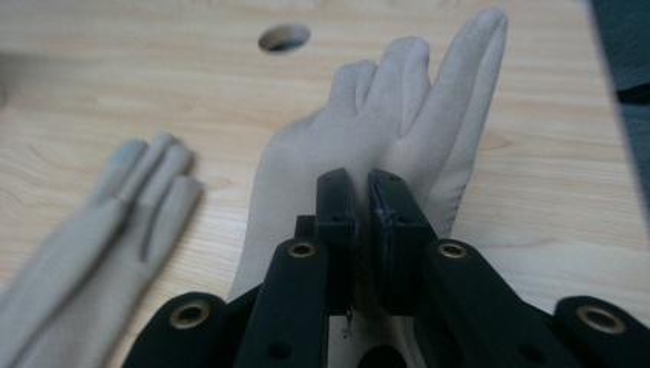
### Tell me the distance from the viewpoint to pixel (465, 252). Round it. Reply in plain English.
Somewhere near 3 in.

### Tell me the distance from the viewpoint to pixel (178, 40). Round it. Reply in plain English.
Somewhere near 13 in.

### Tell me the distance from the viewpoint to pixel (223, 143). Round it. Reply in plain English.
Somewhere near 9 in.

### Tell me the distance from the viewpoint to pixel (95, 80). Round it. Reply in plain English.
Somewhere near 12 in.

### Tell me the distance from the viewpoint to pixel (48, 85). Round it. Reply in plain English.
Somewhere near 12 in.

### Tell me the distance from the viewpoint to pixel (431, 276). Round it. Reply in plain English.
Somewhere near 3 in.

